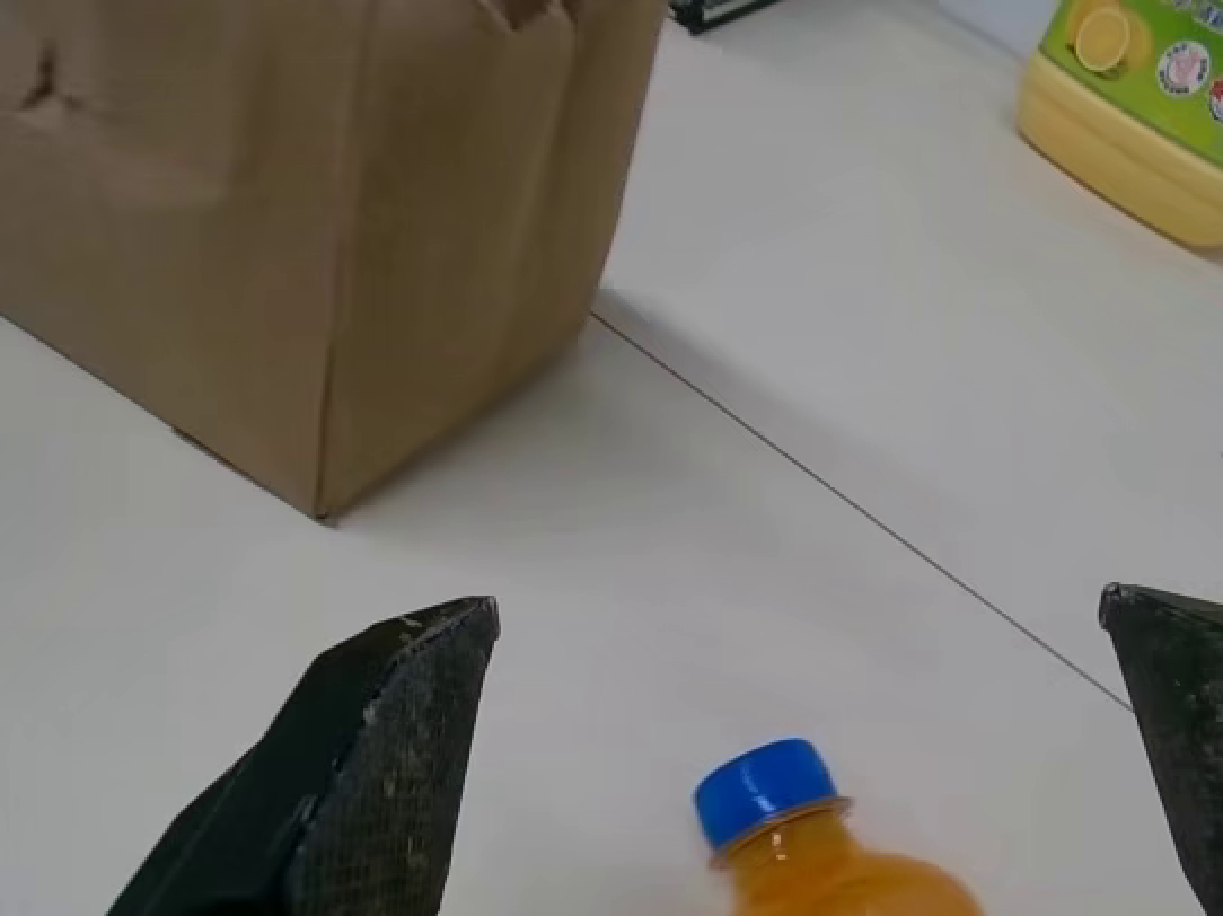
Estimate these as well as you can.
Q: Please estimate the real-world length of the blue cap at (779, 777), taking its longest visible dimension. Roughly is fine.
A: It comes to about 1 inch.
